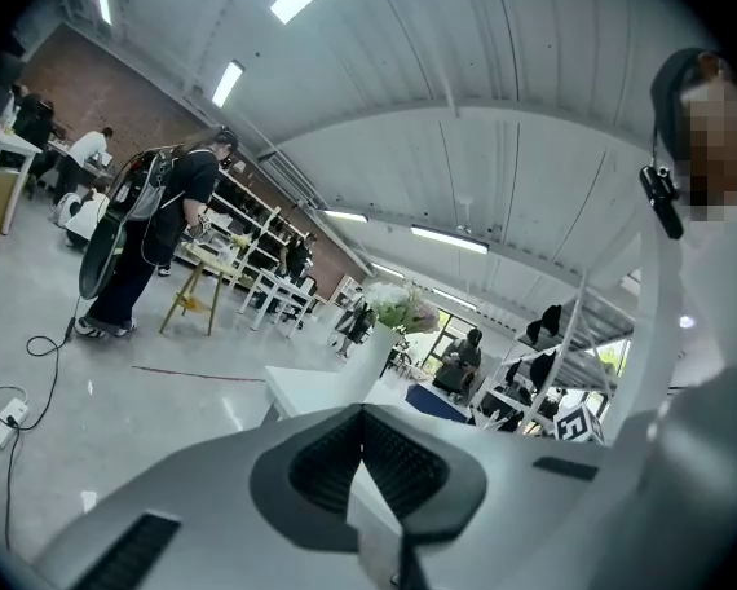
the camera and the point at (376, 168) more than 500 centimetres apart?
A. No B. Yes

A. No

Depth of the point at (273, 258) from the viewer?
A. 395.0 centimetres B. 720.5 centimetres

A. 395.0 centimetres

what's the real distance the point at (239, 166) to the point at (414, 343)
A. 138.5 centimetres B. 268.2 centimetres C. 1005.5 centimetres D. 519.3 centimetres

D. 519.3 centimetres

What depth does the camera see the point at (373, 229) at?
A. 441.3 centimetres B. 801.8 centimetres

A. 441.3 centimetres

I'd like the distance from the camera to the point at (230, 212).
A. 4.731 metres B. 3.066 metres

B. 3.066 metres

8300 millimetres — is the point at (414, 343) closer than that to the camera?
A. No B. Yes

B. Yes

